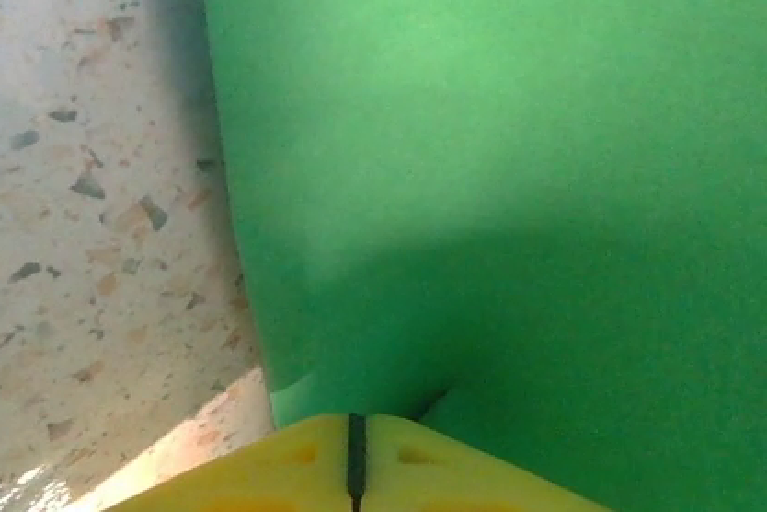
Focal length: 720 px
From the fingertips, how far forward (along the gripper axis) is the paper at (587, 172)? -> 1.5 cm.
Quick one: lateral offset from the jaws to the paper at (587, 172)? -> 2.9 cm right.
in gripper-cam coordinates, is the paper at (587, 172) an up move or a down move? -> Up.
